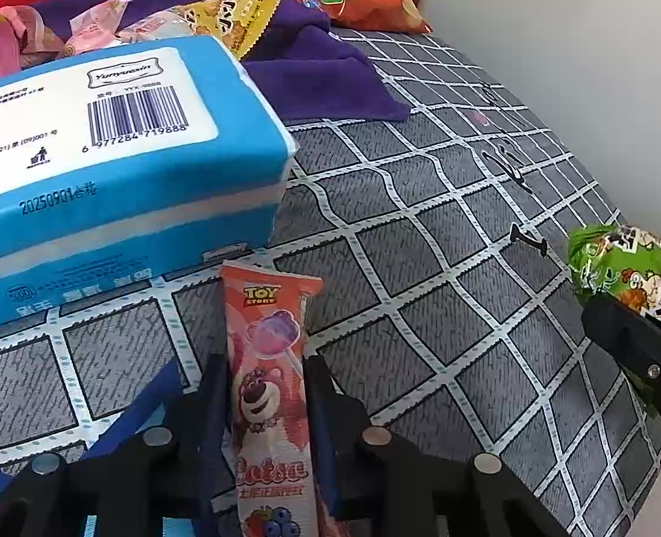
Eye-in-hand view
Distance, the point at 369,102 to the point at 313,118?
(a) 19 millimeters (b) 28 millimeters (c) 41 millimeters
c
At what distance from the camera does the point at 299,218 appear?
(a) 164 millimeters (b) 42 millimeters (c) 326 millimeters (d) 83 millimeters
a
Estimate the distance between the camera and the point at 548,299.
(a) 89 millimeters (b) 811 millimeters (c) 185 millimeters (d) 387 millimeters
c
So how far away from us is the point at 144,419 in this picture?
(a) 101 millimeters (b) 167 millimeters
a
How far into the scene is the point at 369,102, counting from the camera?
(a) 723 millimeters (b) 222 millimeters (c) 400 millimeters
b
Can you tell how far the point at 313,118 is from the camera?
(a) 122 millimeters (b) 212 millimeters (c) 70 millimeters
b
Under 200 millimeters from the camera, the point at 47,297?
(a) No (b) Yes
b
